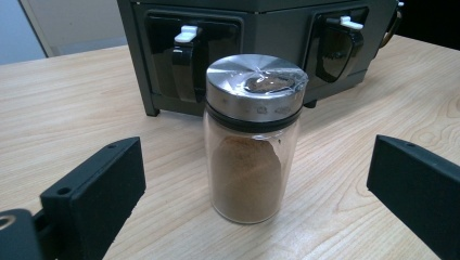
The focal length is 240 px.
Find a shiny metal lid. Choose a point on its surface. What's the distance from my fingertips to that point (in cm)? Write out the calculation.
Where the fingertips would meet: at (250, 145), depth: about 11.4 cm
Shiny metal lid: at (256, 83), depth: about 11.8 cm
Forward = object depth - fingertip depth = 11.8 - 11.4 = 0.4 cm
Right of the fingertips: about 0.4 cm
Down from the fingertips: about -3.1 cm
Total distance = sqrt(forward^2 + right^2 + down^2) = sqrt(0.4^2 + 0.4^2 + (-3.1)^2) = 3.2 cm
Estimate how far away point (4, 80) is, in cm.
34.1
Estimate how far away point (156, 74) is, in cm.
22.2
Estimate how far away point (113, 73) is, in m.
0.371
